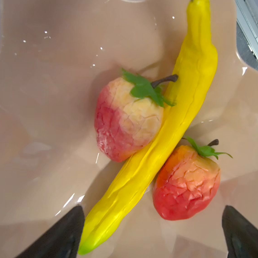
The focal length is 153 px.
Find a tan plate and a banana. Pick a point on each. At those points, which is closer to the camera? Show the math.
Tan plate: pixel (26, 91), depth: about 10.1 cm
Banana: pixel (168, 128), depth: about 12.8 cm
Compare the depths: 10.1 < 12.8
Closer to the camera: tan plate
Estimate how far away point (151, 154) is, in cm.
13.4
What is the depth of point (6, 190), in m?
0.112
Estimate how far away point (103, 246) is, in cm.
14.8
